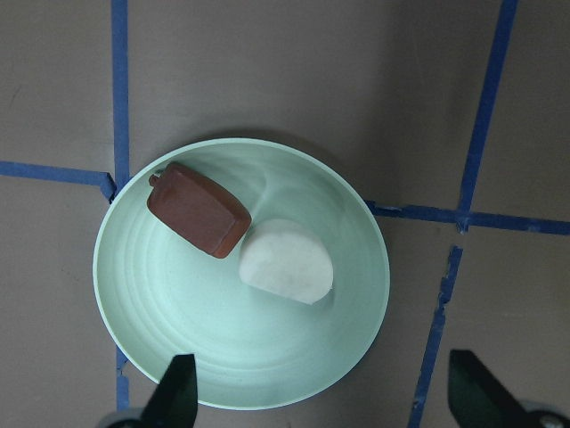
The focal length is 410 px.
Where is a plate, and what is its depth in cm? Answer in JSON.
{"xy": [268, 349], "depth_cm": 31.4}
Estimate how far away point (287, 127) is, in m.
0.272
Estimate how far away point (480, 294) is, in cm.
30.5
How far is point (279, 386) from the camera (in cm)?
31.0
